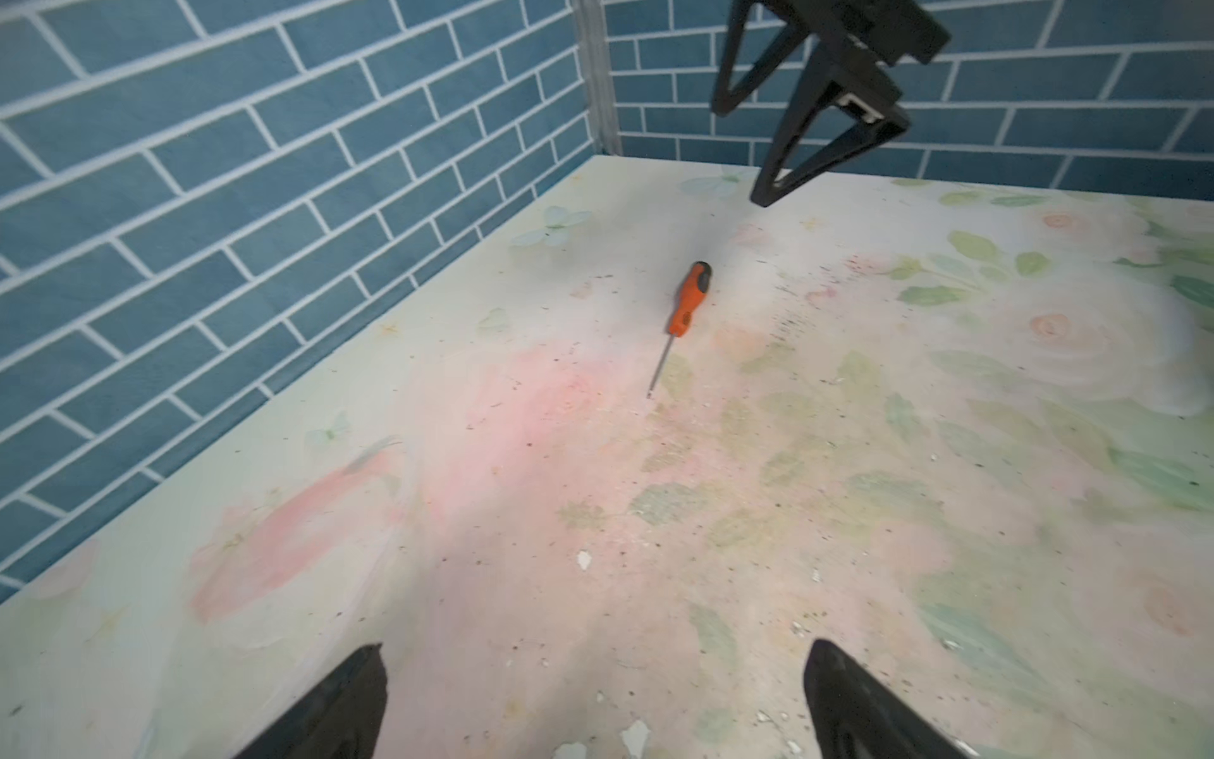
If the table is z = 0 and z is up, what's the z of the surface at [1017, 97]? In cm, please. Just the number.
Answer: 6
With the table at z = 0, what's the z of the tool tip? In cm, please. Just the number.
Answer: 16
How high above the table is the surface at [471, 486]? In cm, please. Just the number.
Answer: 0
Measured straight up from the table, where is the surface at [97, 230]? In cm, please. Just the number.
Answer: 17
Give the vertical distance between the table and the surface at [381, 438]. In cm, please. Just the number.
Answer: 0
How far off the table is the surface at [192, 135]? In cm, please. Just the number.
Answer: 20
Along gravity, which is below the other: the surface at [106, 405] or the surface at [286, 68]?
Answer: surface at [106, 405]
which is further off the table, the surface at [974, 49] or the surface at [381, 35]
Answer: surface at [381, 35]
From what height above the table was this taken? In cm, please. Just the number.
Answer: 26
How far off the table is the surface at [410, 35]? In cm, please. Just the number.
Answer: 21
